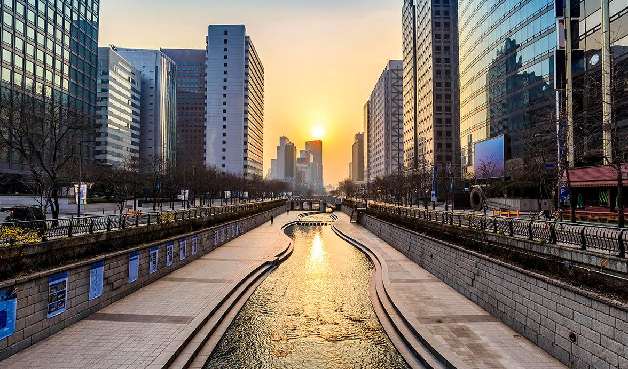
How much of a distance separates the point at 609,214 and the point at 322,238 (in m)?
27.7

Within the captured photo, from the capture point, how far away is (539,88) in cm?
4424

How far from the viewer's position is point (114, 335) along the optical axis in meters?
10.2

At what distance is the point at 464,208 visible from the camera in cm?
4851

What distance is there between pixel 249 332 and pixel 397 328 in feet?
18.2

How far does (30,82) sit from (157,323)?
228 feet

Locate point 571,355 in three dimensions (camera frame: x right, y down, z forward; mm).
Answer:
(6770, 4522, 8358)

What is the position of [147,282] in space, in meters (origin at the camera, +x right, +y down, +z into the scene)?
(-8.28, 4.91, 15.95)

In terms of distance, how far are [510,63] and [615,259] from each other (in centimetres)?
5336

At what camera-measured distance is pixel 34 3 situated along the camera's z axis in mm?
59069

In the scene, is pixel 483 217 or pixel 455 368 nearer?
pixel 455 368

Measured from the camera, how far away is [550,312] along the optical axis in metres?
9.22

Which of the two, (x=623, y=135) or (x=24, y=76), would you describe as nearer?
(x=623, y=135)

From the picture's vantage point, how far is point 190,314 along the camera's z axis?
12.0 meters

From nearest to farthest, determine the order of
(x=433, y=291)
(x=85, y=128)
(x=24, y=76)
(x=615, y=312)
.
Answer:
(x=615, y=312)
(x=433, y=291)
(x=85, y=128)
(x=24, y=76)

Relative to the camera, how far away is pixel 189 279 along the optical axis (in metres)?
17.3

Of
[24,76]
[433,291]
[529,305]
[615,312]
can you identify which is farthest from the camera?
[24,76]

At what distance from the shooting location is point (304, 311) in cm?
1443

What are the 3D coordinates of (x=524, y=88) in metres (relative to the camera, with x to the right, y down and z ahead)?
(31.36, -14.33, 47.18)

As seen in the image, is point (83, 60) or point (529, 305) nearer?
point (529, 305)

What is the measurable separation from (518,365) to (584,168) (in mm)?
33732

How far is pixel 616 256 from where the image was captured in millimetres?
8481

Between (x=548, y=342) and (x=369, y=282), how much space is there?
10.5 m
